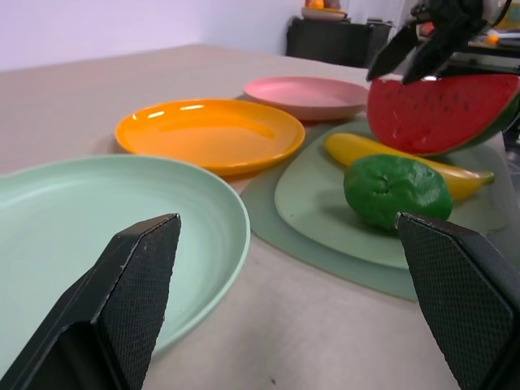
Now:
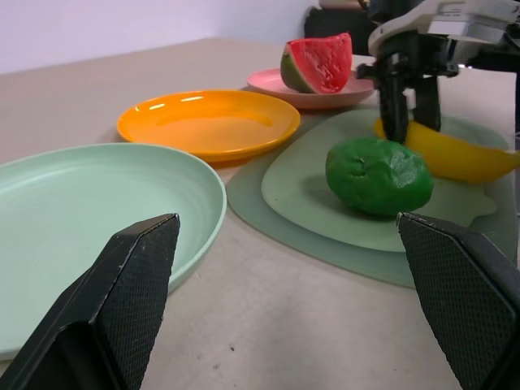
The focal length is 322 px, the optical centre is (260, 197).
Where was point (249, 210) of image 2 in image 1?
[266, 227]
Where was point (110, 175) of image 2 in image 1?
[115, 188]
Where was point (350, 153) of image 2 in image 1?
[372, 170]
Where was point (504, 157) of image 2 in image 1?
moved
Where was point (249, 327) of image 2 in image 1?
[286, 355]
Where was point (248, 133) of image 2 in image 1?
[251, 145]
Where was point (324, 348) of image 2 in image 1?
[367, 376]
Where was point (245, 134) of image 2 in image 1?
[249, 146]
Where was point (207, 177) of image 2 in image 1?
[220, 192]
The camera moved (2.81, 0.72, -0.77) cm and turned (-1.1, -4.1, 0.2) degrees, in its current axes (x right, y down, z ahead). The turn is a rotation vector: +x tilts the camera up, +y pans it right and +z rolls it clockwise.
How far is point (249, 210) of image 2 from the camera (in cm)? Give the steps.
Same point in image 1: (266, 227)
Lens distortion: small
Without the rotation = (266, 227) rotated by (1.1, 4.1, -0.2) degrees = (289, 221)
Disparity in x = 289 - 249 = 40 px
Pixels from centre = 289 - 260 = 29 px
Depth = (focal length * move right - pixels from centre * move ahead) / disparity = (322 * 2.81 - 29 * (-0.77)) / 40 = (904.82 - (-22.33)) / 40 = 927.15 / 40 = 23.2 cm
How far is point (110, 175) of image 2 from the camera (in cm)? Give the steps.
Same point in image 1: (115, 188)
Lens distortion: small
Without the rotation = (115, 188) rotated by (1.1, 4.1, -0.2) degrees = (142, 183)
Disparity in x = 142 - 110 = 32 px
Pixels from centre = 142 - 260 = -118 px
Depth = (focal length * move right - pixels from centre * move ahead) / disparity = (322 * 2.81 - (-118) * (-0.77)) / 32 = (904.82 - 90.86) / 32 = 813.96 / 32 = 25.4 cm
